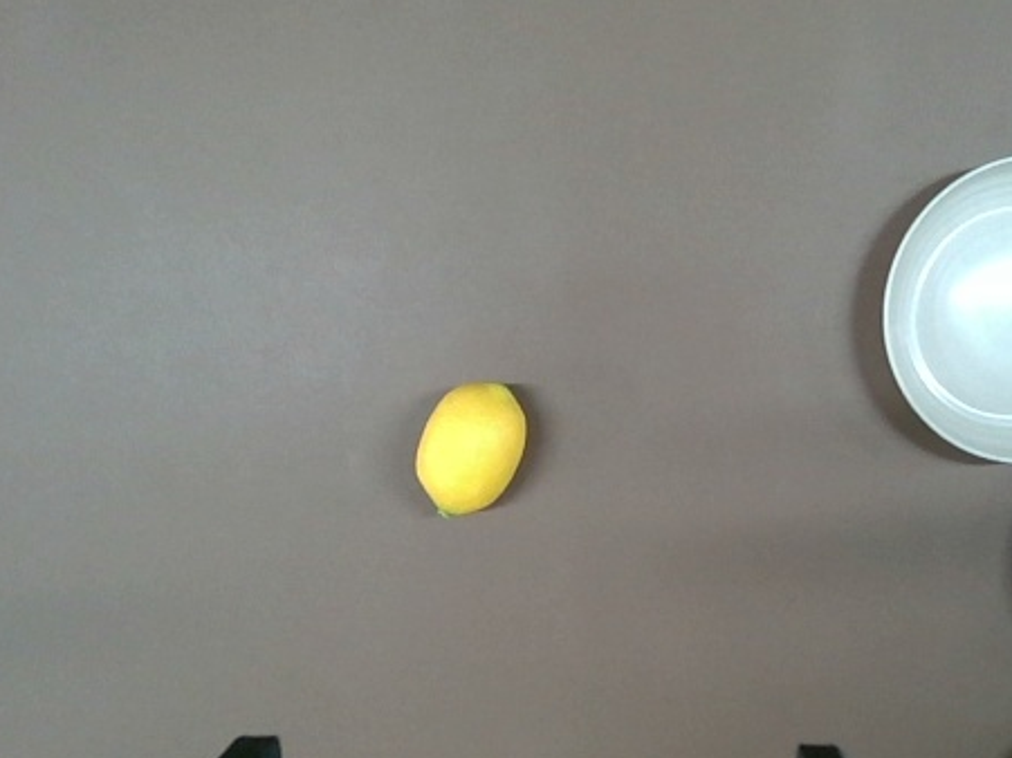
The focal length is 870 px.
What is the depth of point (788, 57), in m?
0.558
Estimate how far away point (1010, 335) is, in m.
0.577
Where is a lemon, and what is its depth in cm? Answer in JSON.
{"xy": [472, 447], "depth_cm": 52.8}
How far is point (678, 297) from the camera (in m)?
0.575
